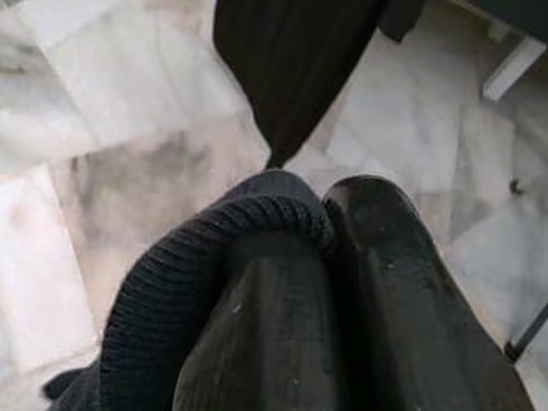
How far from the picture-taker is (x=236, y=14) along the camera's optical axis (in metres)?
1.12

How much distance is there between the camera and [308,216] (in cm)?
8.1

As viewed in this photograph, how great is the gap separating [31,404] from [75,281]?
18.9 cm

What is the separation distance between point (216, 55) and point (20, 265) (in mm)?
609

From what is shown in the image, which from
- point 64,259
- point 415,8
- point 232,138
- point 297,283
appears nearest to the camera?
point 297,283

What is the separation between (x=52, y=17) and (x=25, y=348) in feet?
2.17

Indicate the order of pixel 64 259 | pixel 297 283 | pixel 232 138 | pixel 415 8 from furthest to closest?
pixel 232 138 > pixel 64 259 > pixel 415 8 > pixel 297 283

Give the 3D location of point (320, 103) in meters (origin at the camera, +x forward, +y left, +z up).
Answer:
(0.902, -0.064, 0.142)

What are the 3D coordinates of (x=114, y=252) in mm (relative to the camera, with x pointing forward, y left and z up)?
(944, 243, -71)

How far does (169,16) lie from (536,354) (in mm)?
955

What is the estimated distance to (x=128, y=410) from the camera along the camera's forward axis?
8.5 centimetres

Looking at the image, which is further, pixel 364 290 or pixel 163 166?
pixel 163 166

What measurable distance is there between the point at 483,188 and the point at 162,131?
67.0 cm

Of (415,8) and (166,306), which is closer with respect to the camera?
(166,306)

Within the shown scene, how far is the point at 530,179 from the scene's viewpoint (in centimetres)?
140.3

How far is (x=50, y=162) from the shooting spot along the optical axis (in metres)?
1.00

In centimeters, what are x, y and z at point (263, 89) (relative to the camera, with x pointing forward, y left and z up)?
(107.7, 1.9, 19.3)

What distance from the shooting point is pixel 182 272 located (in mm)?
80

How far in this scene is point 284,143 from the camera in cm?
98.8

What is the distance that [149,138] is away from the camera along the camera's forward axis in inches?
43.13

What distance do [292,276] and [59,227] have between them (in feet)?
3.04

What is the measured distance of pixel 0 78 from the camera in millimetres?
1062

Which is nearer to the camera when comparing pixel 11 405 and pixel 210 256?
pixel 210 256
